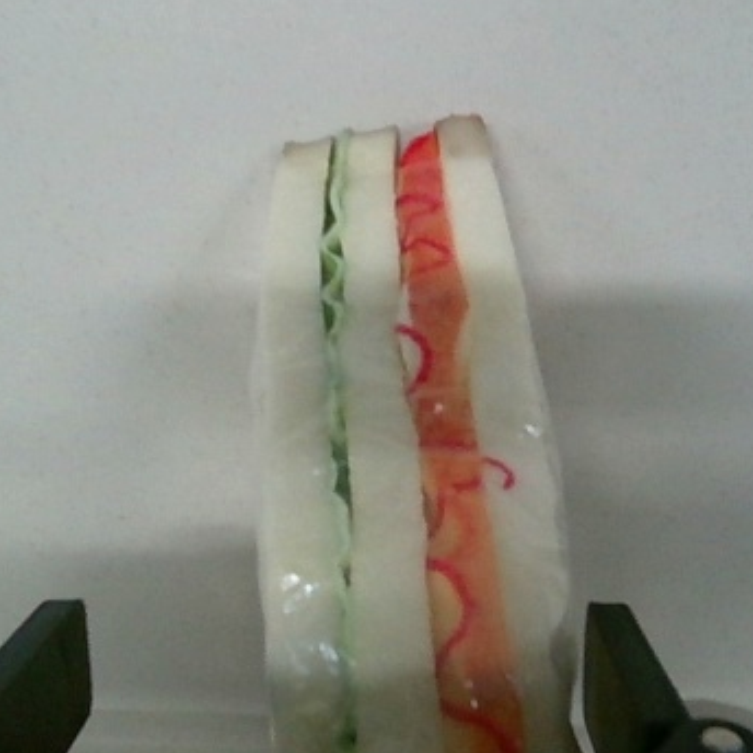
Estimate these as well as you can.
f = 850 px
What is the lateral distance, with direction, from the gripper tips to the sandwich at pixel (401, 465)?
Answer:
The sideways correction needed to align the end effector with the sandwich at pixel (401, 465) is 1.1 centimeters right.
